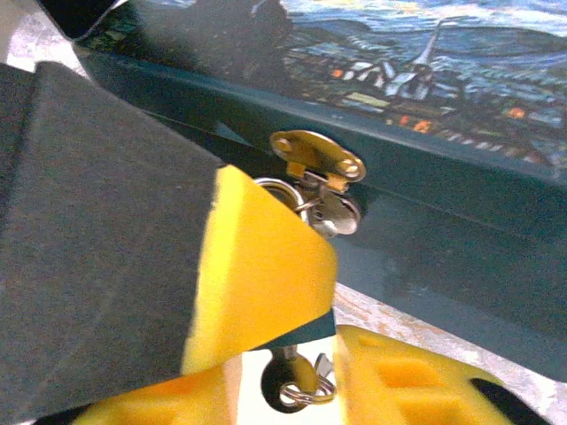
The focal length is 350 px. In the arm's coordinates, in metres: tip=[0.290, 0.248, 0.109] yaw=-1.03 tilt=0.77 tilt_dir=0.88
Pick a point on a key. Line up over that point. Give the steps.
Key: pixel (291, 371)
Spot straight below the gripper: (288, 343)
Gap right in the image ~ 0.002 m
Gap up in the image ~ -0.006 m
Image right, in the arm's axes = (cos(yaw), sin(yaw)) = (cos(-1.03), sin(-1.03)) = (0.515, -0.857)
Image up, in the arm's axes = (-sin(yaw), cos(yaw)) = (0.857, 0.515)
Move = gap right * image right + gap up * image up = 0.002 * (0.515, -0.857) + (-0.006) * (0.857, 0.515) = (-0.004, -0.005) m
New position = tip + move = (0.290, 0.248) + (-0.004, -0.005) = (0.286, 0.243) m
Length of the move = sqrt((-0.004)**2 + (-0.005)**2) = 0.006 m
Lined up before moving (within 0.02 m)? 0.006 < 0.02, so yes
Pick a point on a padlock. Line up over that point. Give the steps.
Padlock: pixel (330, 211)
Spot straight below the gripper: (288, 343)
Gap right in the image ~ 0.013 m
Gap up in the image ~ 0.035 m
Image right, in the arm's axes = (cos(yaw), sin(yaw)) = (cos(-1.03), sin(-1.03)) = (0.515, -0.857)
Image up, in the arm's axes = (-sin(yaw), cos(yaw)) = (0.857, 0.515)
Move = gap right * image right + gap up * image up = 0.013 * (0.515, -0.857) + 0.035 * (0.857, 0.515) = (0.037, 0.007) m
New position = tip + move = (0.290, 0.248) + (0.037, 0.007) = (0.327, 0.255) m
Length of the move = sqrt(0.037**2 + 0.007**2) = 0.038 m
Lined up before moving (within 0.02 m)? 0.038 >= 0.02, so no
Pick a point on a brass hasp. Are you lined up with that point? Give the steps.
Brass hasp: pixel (316, 158)
Spot straight below the gripper: (288, 343)
Gap right in the image ~ 0.013 m
Gap up in the image ~ 0.046 m
Image right, in the arm's axes = (cos(yaw), sin(yaw)) = (cos(-1.03), sin(-1.03)) = (0.515, -0.857)
Image up, in the arm's axes = (-sin(yaw), cos(yaw)) = (0.857, 0.515)
Move = gap right * image right + gap up * image up = 0.013 * (0.515, -0.857) + 0.046 * (0.857, 0.515) = (0.046, 0.013) m
New position = tip + move = (0.290, 0.248) + (0.046, 0.013) = (0.336, 0.261) m
Length of the move = sqrt(0.046**2 + 0.013**2) = 0.048 m
Lined up (within 0.02 m)? 0.048 >= 0.02, so no
